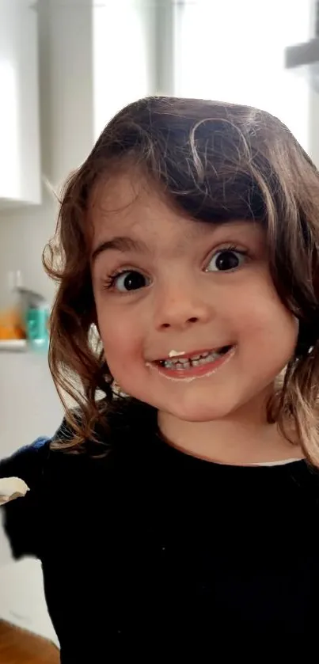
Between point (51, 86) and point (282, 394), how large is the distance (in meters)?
0.78

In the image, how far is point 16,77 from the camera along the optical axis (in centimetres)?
102

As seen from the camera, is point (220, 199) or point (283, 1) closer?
point (220, 199)

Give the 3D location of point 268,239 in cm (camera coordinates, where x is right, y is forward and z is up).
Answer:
(7, 38, 6)

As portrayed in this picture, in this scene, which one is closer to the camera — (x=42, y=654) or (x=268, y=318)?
(x=268, y=318)

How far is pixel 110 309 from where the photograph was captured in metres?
0.42

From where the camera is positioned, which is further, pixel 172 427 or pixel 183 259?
pixel 172 427

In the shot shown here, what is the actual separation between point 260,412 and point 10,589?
0.77 meters

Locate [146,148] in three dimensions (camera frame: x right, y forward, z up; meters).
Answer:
(-0.01, 0.39, 0.12)

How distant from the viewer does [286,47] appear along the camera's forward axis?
2.27 ft

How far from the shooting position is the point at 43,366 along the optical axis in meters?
1.03

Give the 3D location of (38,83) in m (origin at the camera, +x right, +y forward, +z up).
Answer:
(-0.20, 1.03, 0.42)

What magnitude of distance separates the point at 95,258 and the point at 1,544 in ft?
0.84

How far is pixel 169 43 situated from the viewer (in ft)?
2.93

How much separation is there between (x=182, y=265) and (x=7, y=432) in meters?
0.73

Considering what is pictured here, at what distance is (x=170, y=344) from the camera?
0.38 meters

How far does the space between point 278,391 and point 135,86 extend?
628mm

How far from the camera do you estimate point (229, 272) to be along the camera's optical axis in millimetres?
376

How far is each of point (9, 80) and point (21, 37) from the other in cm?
7

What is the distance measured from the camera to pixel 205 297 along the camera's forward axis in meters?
0.37

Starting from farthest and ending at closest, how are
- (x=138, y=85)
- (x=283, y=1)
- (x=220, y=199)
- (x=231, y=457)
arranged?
1. (x=138, y=85)
2. (x=283, y=1)
3. (x=231, y=457)
4. (x=220, y=199)

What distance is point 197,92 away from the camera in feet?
2.34

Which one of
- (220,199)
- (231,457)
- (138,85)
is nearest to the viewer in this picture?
(220,199)
